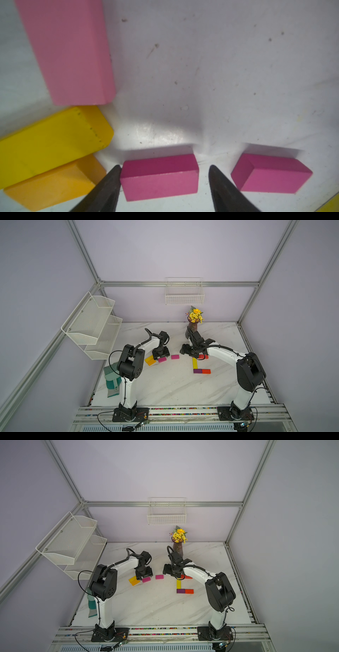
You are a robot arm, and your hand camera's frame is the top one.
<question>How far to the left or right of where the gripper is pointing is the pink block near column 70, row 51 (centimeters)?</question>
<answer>left 4.3 centimeters</answer>
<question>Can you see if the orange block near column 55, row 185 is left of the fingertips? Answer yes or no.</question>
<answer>yes</answer>
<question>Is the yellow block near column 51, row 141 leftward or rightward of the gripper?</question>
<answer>left</answer>
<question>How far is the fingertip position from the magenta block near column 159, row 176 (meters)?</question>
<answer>0.009 meters</answer>
